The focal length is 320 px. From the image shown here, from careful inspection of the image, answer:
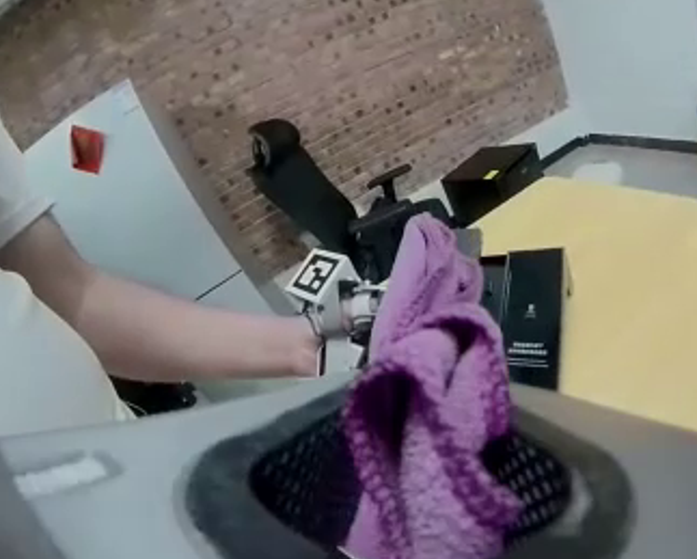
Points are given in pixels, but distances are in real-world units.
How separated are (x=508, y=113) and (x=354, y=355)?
2203 millimetres

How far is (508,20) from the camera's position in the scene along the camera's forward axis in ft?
5.155

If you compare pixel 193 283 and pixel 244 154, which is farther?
pixel 244 154

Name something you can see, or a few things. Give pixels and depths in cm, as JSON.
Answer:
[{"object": "table", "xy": [687, 279], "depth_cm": 27.4}, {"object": "telephone", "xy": [534, 314], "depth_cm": 30.9}]

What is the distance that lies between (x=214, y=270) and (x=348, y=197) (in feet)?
3.046

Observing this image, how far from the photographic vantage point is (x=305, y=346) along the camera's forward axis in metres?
0.366

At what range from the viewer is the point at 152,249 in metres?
1.194

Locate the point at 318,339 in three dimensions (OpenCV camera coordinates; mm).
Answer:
(-33, 66, 362)

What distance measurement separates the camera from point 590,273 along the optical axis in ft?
1.254

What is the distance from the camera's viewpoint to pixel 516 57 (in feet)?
5.540

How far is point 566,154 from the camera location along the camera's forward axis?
6.601 feet

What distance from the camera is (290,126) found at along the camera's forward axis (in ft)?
4.405

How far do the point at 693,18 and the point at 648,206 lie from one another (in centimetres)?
173.9

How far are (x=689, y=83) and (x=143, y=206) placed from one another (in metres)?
2.760

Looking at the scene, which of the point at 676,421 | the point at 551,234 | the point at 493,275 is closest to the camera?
the point at 676,421

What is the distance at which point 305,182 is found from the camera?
1.379 metres

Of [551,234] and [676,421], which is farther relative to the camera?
[551,234]

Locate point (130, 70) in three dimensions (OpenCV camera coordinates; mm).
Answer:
(-1178, -1000, 1374)
